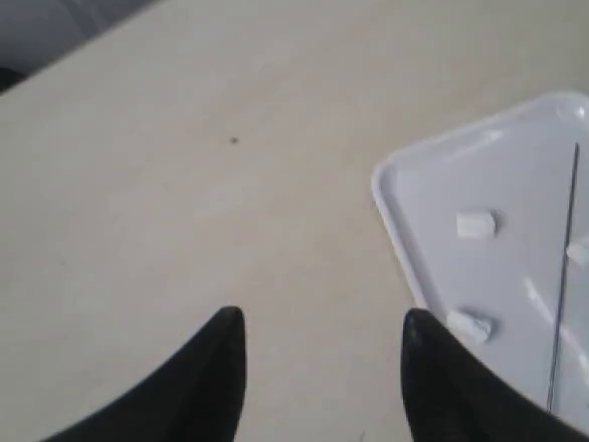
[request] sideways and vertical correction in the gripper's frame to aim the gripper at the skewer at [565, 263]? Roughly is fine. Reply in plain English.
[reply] The sideways and vertical offset from the gripper's axis to the skewer at [565, 263] is 178 millimeters right and 93 millimeters down.
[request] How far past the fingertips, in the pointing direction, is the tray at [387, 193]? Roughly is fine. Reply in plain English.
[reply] The gripper's remaining advance to be level with the tray at [387, 193] is 292 millimeters.
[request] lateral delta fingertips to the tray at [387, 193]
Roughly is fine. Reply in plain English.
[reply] Compared with the fingertips, the tray at [387, 193] sits off to the side by 55 millimeters right.
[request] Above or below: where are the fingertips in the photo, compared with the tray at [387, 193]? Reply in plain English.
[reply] In the photo, the fingertips are below the tray at [387, 193].
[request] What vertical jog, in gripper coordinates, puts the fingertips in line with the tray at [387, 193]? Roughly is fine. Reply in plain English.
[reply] The up/down offset of the tray at [387, 193] from the tool axis, in the end effector's frame, is 60 millimeters down.
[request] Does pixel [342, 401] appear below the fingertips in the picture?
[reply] Yes.
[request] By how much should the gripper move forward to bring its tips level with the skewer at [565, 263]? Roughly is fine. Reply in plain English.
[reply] The gripper's remaining advance to be level with the skewer at [565, 263] is 229 millimeters.
